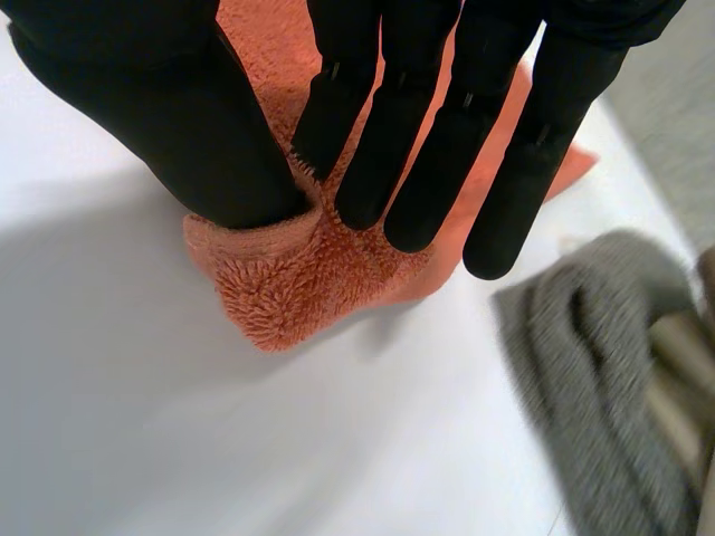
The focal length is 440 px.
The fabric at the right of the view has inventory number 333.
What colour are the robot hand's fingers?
The fingers are black.
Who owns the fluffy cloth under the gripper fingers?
The photo can't show who owns it.
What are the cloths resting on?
A smooth white surface
what depth is the surface at (658, 364) at
Report lengths in centimeters. Tell me briefly.
19.2 cm, roughly.
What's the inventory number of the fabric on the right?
333
What depth would a depth sensor at the camera report for the surface at (622, 130), in centimeters? Tell me briefly.
Roughly 53.1 cm.
